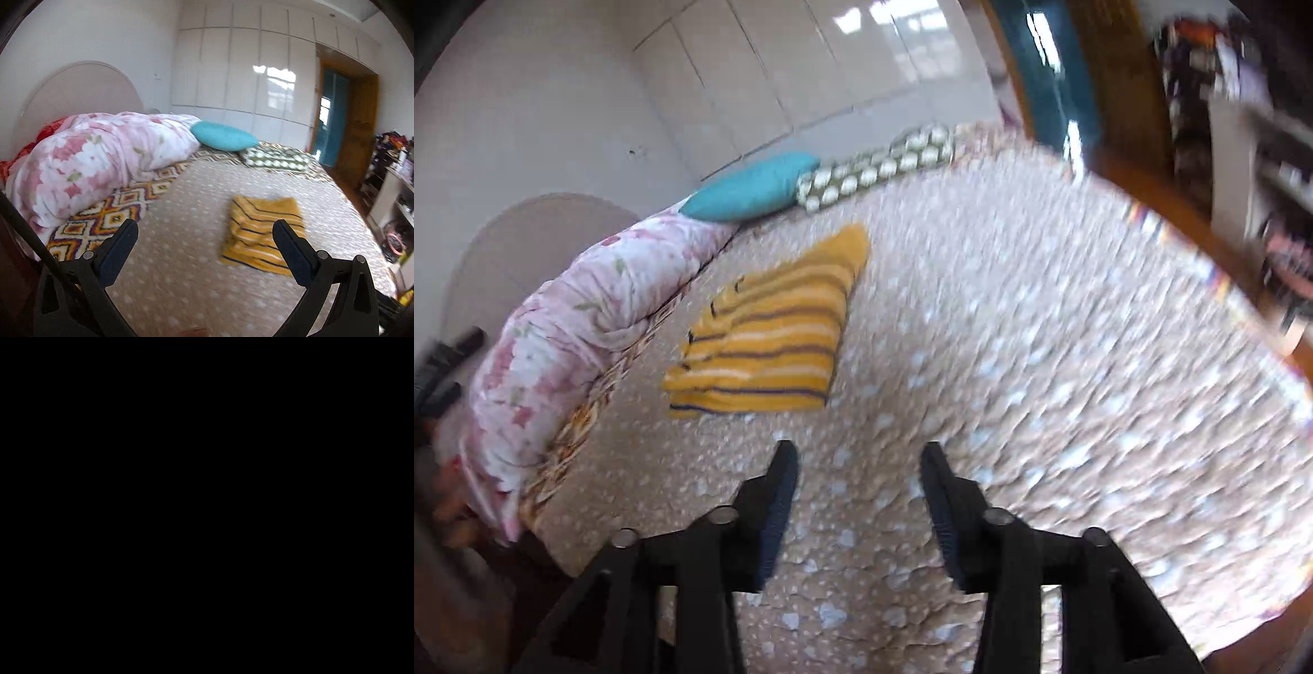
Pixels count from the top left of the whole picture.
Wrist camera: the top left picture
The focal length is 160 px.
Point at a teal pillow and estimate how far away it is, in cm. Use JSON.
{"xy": [222, 136], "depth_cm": 91.6}
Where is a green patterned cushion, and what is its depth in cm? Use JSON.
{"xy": [277, 157], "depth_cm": 87.3}
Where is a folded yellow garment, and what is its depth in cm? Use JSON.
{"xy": [262, 233], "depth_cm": 35.7}
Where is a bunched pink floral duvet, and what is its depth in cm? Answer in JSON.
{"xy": [90, 161], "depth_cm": 40.6}
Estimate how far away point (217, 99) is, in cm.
216.1
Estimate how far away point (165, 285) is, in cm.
25.7
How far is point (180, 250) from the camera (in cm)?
35.6
